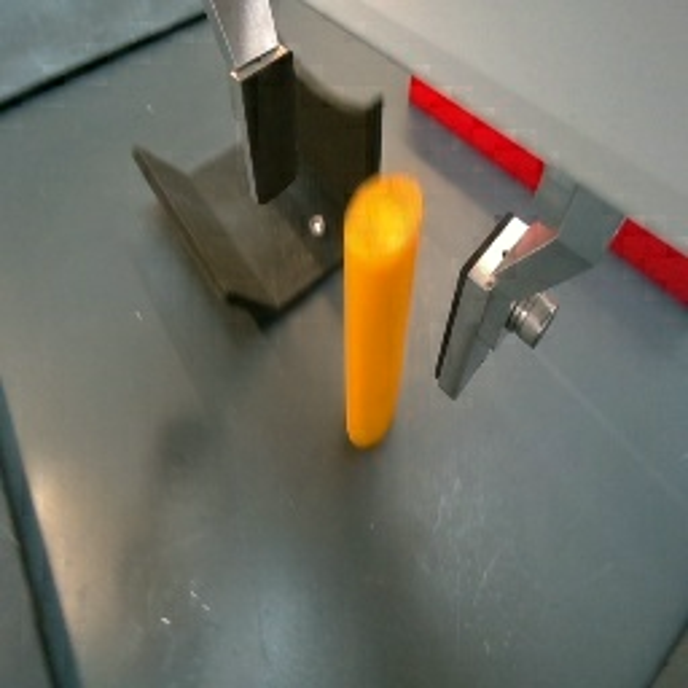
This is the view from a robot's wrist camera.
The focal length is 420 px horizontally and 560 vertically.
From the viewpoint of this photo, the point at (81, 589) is 19 cm away.
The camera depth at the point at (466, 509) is 19 cm.
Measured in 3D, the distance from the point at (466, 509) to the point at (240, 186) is 21 cm.
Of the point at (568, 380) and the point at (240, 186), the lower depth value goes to the point at (568, 380).
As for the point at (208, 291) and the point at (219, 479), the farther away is the point at (208, 291).
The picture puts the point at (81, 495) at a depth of 20 cm.
